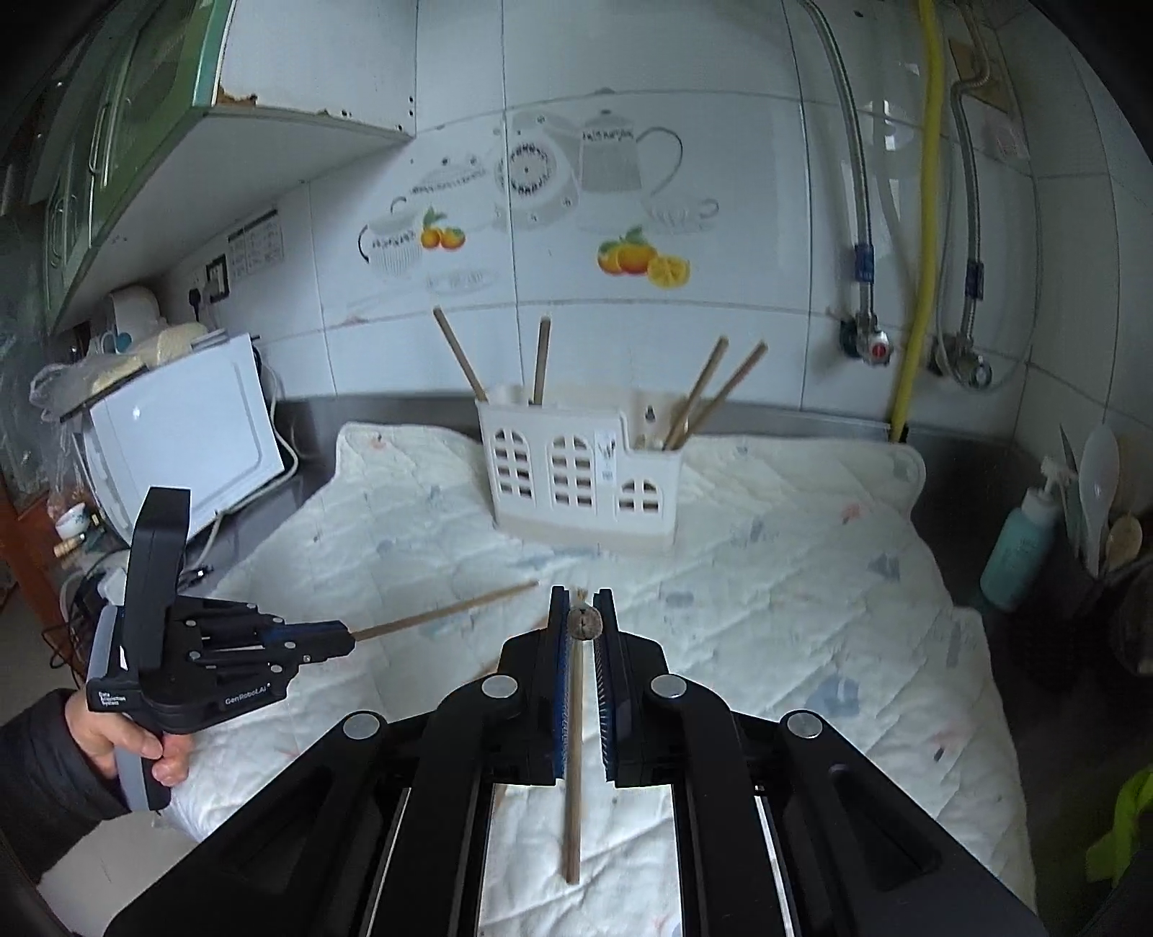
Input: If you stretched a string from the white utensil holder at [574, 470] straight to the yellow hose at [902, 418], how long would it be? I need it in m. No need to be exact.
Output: 0.38 m
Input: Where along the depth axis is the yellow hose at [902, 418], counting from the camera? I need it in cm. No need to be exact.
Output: 40 cm
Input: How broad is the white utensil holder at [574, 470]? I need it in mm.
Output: 189 mm
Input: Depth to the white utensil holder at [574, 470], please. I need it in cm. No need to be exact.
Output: 40 cm
